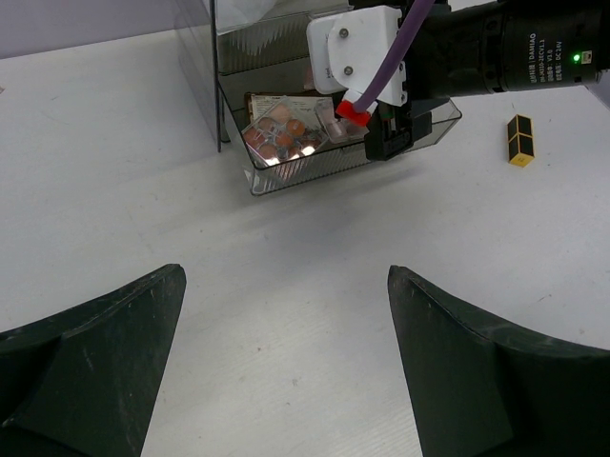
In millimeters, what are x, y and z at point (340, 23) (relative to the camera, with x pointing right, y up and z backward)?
(24, 117, -208)

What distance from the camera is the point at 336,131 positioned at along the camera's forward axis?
39.4 cm

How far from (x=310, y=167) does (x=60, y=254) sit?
263 millimetres

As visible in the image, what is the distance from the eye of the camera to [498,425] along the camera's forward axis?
0.068 metres

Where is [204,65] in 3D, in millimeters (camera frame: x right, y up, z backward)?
(-93, 166, -369)

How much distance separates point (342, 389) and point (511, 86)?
285mm

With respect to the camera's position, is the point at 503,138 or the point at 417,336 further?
the point at 503,138

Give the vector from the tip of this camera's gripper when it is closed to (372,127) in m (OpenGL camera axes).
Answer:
(0.061, 0.096, -0.133)

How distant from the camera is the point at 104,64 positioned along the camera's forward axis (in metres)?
0.482

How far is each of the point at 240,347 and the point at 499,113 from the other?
50.1 cm

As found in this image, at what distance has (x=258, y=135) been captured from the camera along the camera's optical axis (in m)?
0.375

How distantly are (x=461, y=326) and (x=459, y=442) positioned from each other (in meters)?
0.026

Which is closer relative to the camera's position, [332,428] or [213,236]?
[332,428]

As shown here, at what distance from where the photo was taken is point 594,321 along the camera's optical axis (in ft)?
1.398

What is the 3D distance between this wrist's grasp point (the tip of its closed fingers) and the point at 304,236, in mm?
269

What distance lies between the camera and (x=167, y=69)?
49.5cm

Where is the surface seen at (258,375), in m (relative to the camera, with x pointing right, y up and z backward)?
(-0.036, -0.134, -0.348)

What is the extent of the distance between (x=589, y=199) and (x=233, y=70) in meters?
0.498

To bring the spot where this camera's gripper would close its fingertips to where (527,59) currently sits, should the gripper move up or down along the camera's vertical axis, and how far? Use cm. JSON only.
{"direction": "up", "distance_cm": 11.8}

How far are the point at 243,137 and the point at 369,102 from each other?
0.524ft

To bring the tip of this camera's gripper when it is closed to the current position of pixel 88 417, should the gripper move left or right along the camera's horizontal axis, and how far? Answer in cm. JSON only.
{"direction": "left", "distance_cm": 4.3}

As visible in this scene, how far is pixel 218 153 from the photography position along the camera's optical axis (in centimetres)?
44.9

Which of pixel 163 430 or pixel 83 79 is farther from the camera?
pixel 83 79

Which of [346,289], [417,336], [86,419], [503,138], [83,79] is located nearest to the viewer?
[86,419]

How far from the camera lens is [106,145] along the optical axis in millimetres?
431

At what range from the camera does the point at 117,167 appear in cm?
42.1

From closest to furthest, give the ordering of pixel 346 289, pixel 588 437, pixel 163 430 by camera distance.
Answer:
pixel 588 437, pixel 163 430, pixel 346 289
